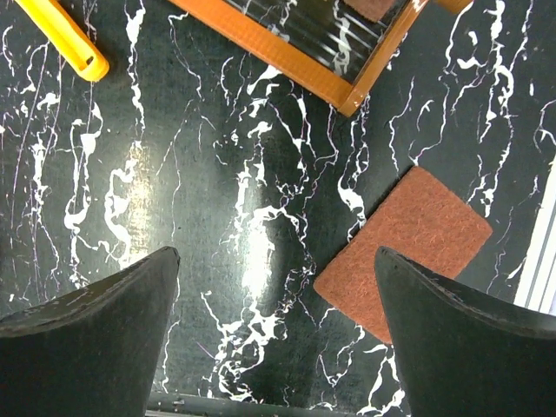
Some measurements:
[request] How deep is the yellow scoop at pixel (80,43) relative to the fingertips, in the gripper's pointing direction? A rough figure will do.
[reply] 20 centimetres
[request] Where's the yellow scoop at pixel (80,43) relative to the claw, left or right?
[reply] Left
